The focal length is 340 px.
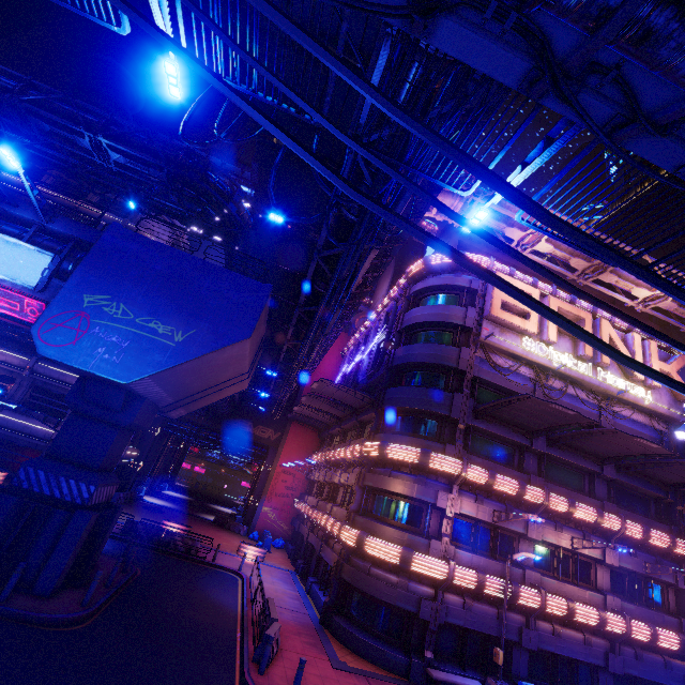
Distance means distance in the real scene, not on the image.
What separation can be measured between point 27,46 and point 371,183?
182ft

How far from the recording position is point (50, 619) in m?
10.9

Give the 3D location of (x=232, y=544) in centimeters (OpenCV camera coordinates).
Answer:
(-951, 1749, 2969)

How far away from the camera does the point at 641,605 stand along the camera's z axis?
1897 cm

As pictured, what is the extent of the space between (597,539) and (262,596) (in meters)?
18.2

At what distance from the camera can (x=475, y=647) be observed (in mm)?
16359

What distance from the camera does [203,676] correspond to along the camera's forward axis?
10734 millimetres

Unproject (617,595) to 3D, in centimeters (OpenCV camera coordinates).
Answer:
(1517, 1398, 1892)

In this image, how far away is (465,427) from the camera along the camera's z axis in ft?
64.9

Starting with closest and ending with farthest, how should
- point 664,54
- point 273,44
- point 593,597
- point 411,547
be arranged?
point 664,54 < point 273,44 < point 411,547 < point 593,597

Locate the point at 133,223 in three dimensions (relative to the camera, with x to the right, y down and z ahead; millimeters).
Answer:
(-23998, -13687, 39281)

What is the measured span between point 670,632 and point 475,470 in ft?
43.1

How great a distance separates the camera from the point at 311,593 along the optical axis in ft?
70.9

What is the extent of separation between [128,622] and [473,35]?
19.1 m

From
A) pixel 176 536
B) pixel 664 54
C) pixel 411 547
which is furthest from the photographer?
pixel 176 536

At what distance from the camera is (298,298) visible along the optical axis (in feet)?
87.7

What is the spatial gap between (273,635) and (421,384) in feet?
46.3

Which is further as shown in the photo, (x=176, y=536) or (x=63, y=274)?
(x=176, y=536)

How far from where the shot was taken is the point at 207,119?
7181 centimetres

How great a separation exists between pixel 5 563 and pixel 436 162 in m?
20.7

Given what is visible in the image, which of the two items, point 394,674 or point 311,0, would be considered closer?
point 311,0

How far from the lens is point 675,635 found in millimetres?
17641

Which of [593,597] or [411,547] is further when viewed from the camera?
[593,597]
